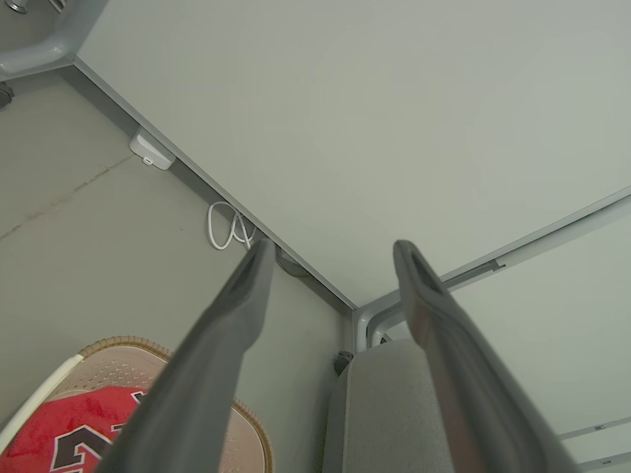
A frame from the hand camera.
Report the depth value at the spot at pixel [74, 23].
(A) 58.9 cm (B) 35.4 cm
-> A
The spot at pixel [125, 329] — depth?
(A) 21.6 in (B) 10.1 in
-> A
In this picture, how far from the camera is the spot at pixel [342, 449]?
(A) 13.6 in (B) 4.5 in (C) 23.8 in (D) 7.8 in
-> C
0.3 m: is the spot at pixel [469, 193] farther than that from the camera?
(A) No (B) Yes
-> B
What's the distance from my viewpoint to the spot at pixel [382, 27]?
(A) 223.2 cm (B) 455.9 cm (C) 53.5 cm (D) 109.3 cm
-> C
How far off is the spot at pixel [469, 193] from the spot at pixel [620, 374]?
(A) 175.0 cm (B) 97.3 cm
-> B
